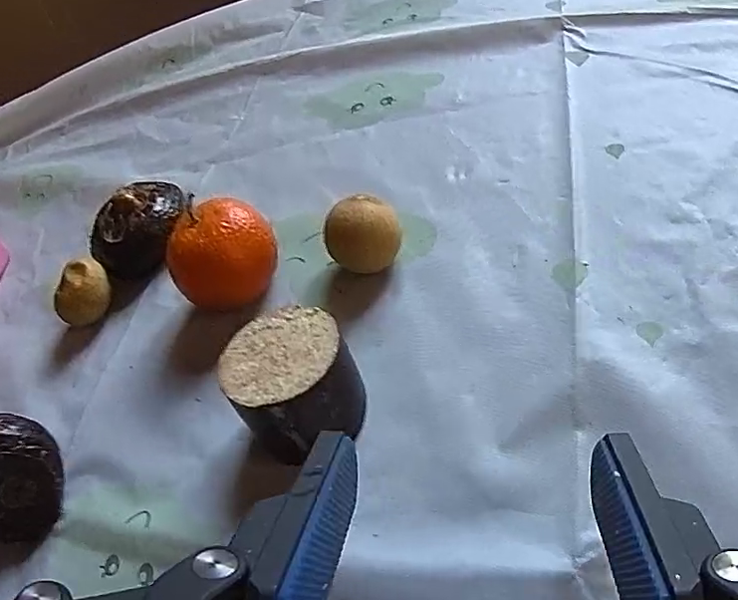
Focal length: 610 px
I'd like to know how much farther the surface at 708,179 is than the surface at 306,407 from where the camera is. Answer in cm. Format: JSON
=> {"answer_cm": 3}
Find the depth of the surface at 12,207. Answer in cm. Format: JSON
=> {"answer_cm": 34}
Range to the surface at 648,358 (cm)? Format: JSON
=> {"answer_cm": 15}
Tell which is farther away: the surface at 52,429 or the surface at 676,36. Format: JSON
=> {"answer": "surface at 676,36"}
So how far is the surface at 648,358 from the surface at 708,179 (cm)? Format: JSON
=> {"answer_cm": 8}
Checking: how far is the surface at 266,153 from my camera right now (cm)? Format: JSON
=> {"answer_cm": 28}
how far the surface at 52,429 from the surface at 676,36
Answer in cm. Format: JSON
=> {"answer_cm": 31}
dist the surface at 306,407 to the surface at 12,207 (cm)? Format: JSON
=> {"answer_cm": 30}
